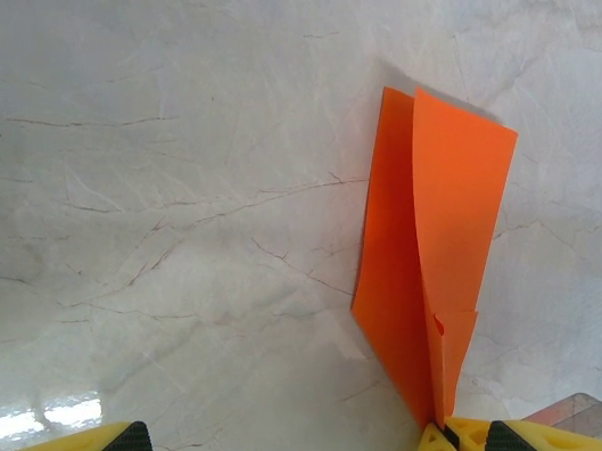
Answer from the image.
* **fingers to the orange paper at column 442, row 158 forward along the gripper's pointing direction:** 15 cm.
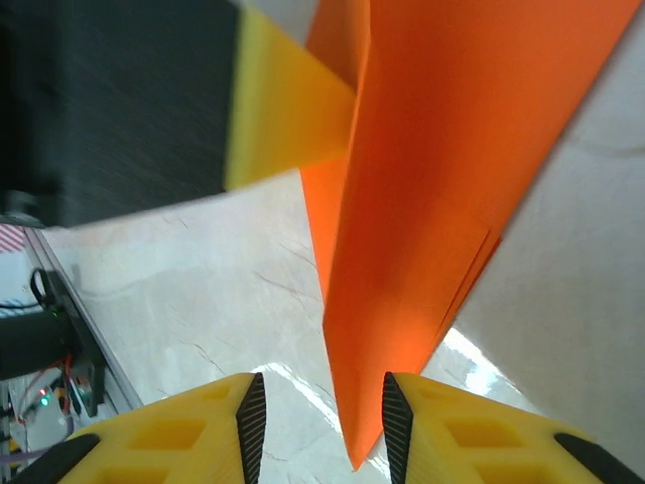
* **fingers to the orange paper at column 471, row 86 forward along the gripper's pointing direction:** 4 cm.
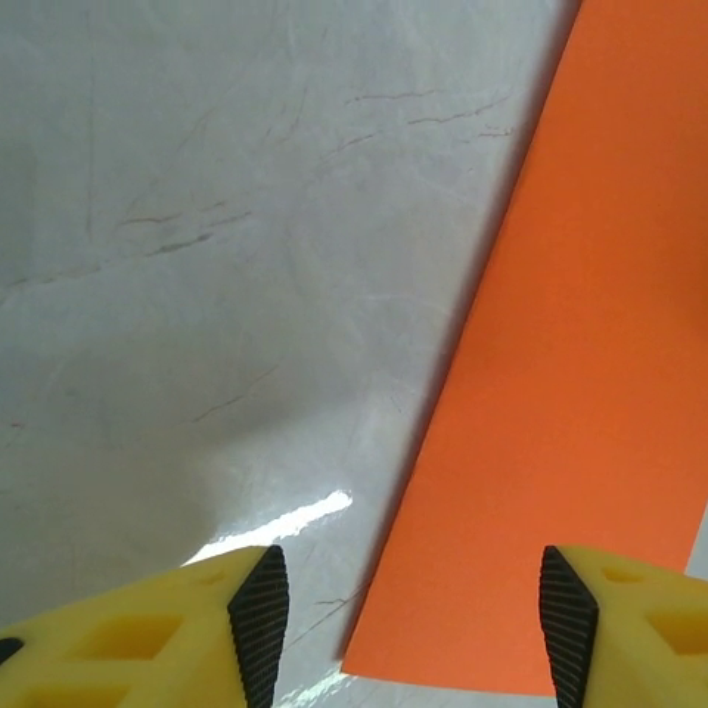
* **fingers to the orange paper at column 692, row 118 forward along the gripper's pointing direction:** 10 cm.
